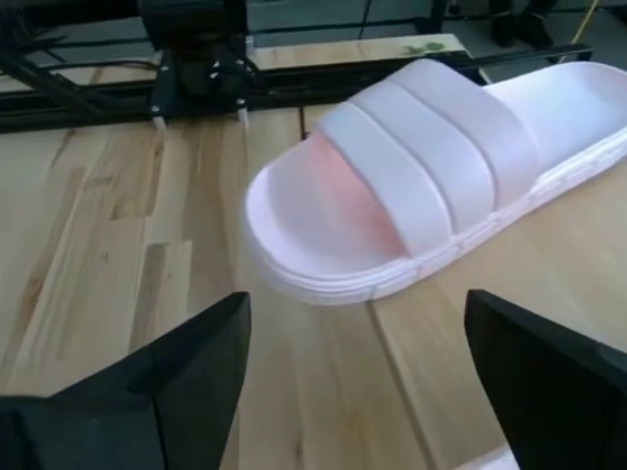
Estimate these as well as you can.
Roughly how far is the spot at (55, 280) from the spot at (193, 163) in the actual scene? 19 cm.
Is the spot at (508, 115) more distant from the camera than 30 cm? No.
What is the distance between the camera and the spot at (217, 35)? 52 cm.
